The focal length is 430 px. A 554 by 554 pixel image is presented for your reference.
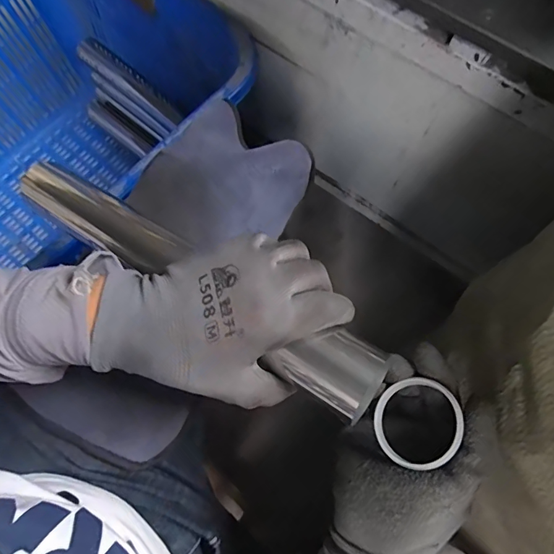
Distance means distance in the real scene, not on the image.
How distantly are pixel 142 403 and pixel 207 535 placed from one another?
13.0cm

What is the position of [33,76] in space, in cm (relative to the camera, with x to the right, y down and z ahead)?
(-50.4, -41.5, 89.0)

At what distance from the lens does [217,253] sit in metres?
0.280

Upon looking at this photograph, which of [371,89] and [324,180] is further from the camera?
[324,180]

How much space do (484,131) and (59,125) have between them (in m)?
0.908

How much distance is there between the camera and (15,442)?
1.255 ft

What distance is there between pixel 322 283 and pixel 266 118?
57.5 centimetres

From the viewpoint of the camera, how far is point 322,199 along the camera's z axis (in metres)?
0.932

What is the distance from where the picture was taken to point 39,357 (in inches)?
11.00

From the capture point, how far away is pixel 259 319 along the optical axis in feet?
0.832

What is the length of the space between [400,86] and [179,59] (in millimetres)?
462

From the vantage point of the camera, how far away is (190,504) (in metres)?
0.402

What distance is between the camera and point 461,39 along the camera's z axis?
0.456 metres

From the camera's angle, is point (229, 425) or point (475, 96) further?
point (229, 425)

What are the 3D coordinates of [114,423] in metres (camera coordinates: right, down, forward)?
(-0.151, 0.136, 0.400)

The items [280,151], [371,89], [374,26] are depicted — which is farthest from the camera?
[371,89]

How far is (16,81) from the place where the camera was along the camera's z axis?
2.864 ft

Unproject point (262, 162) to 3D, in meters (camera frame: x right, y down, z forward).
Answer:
(-0.015, -0.115, 0.435)

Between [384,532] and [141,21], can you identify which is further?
[141,21]

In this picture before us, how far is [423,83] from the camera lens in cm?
52.5

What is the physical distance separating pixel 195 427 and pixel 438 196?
484mm

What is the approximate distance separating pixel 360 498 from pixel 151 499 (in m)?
0.189

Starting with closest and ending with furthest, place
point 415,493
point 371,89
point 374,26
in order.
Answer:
point 415,493 → point 374,26 → point 371,89
